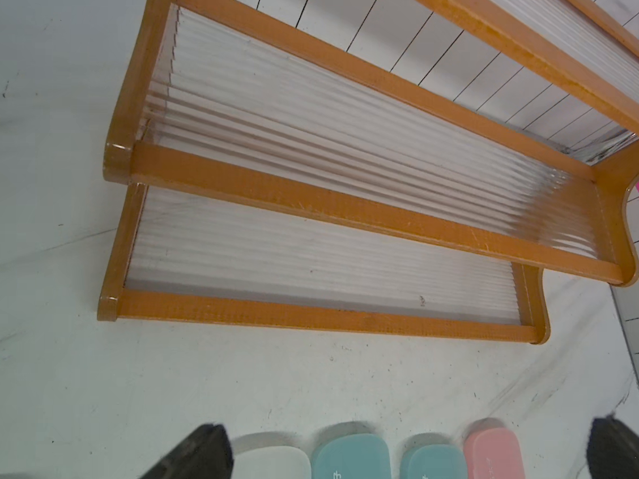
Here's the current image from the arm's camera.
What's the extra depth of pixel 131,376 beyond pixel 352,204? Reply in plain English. In this image, pixel 131,376 is behind pixel 352,204 by roughly 5.9 centimetres.
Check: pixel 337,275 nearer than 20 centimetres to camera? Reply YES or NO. NO
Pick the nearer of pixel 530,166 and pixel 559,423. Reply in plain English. Pixel 530,166 and pixel 559,423 differ in depth, and the closer of them is pixel 530,166.
